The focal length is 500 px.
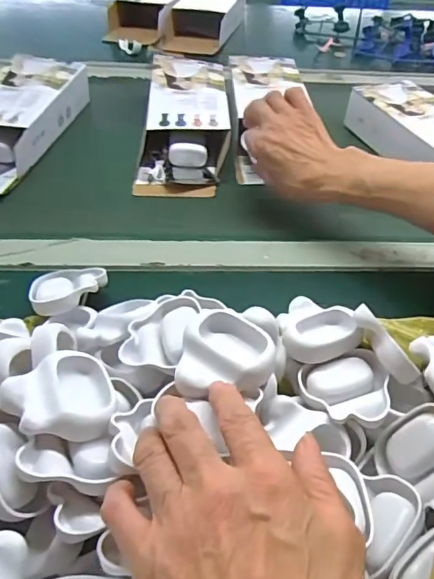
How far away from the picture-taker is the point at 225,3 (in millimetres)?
972

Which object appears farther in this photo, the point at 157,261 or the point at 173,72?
the point at 173,72

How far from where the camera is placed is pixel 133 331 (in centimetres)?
36.4

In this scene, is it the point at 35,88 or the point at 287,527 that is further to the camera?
the point at 35,88

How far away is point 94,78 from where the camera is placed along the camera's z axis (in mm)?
774

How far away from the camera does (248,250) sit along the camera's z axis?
0.497 m

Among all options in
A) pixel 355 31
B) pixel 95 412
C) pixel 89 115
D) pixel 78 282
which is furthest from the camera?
pixel 355 31

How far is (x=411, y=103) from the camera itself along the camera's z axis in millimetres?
622

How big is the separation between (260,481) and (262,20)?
961 mm

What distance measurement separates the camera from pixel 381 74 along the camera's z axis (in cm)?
81.0

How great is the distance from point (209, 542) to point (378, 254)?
0.363 meters

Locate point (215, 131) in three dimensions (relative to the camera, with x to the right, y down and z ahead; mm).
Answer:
(0, -182, 581)

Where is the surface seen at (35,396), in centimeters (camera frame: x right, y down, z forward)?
(-10.3, 6.1, 29.2)

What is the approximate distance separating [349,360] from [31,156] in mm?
443

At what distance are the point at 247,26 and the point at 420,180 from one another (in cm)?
64.1

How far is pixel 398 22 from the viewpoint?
93.6 centimetres

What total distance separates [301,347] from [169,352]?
9.1cm

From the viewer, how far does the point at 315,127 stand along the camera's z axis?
490 mm

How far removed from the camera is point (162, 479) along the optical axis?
23.0 centimetres

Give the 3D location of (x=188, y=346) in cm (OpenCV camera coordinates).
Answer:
(-1.7, 3.6, 31.6)

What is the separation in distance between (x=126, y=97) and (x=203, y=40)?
215 mm

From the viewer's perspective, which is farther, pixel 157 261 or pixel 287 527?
pixel 157 261

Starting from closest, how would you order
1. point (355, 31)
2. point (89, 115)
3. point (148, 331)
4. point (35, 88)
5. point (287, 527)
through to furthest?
point (287, 527)
point (148, 331)
point (35, 88)
point (89, 115)
point (355, 31)
